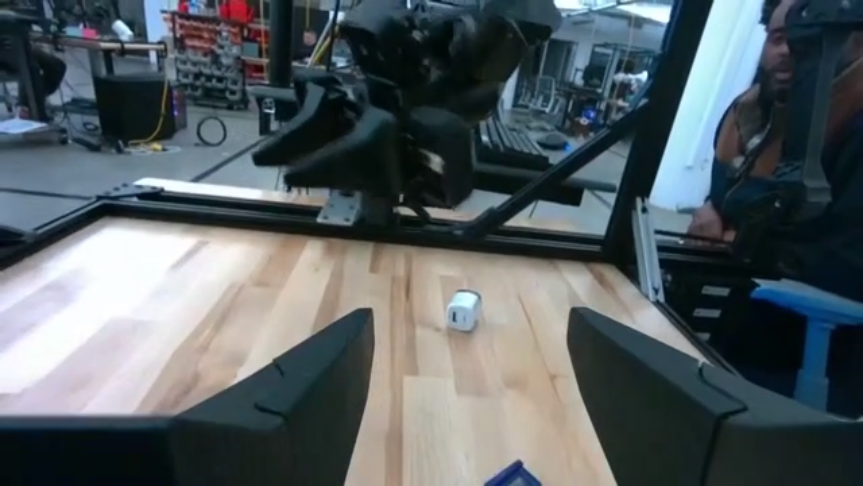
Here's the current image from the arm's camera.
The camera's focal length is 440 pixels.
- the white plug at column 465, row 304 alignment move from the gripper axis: 1.9 centimeters to the right, 14.8 centimeters down
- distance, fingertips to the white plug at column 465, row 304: 33.2 centimeters
